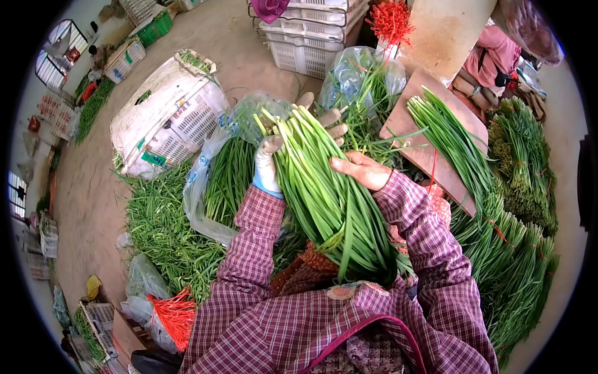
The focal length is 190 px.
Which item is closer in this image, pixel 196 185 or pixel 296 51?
pixel 196 185

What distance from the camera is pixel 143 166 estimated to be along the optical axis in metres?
0.68

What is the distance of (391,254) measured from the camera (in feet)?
1.12

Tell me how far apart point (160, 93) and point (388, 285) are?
104.5cm

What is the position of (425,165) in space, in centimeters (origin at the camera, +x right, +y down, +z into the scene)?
(34.9, -4.8, 45.1)

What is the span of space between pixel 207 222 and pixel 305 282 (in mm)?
451

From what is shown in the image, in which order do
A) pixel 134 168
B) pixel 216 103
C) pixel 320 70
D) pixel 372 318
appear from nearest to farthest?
pixel 372 318, pixel 134 168, pixel 216 103, pixel 320 70

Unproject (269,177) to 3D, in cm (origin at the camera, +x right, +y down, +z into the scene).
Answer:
(-5.0, -0.7, 29.6)

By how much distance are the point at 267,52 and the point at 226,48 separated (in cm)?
40.4

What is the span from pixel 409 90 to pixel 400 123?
0.16 m

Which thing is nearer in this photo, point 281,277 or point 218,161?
point 281,277

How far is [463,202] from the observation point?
1.400 ft

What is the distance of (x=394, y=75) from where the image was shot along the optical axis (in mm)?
535

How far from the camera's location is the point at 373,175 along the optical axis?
0.28m

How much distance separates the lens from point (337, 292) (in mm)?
276

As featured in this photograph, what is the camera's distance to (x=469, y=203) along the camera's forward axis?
0.42m

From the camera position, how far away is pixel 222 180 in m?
0.70

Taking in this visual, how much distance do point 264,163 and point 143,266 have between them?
92.8 cm

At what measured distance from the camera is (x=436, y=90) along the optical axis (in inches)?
20.59

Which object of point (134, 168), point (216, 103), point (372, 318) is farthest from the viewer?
point (216, 103)

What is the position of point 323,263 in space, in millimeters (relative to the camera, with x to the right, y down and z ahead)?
(56, 199, 442)

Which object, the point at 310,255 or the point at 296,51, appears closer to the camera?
the point at 310,255

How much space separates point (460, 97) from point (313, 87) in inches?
42.80
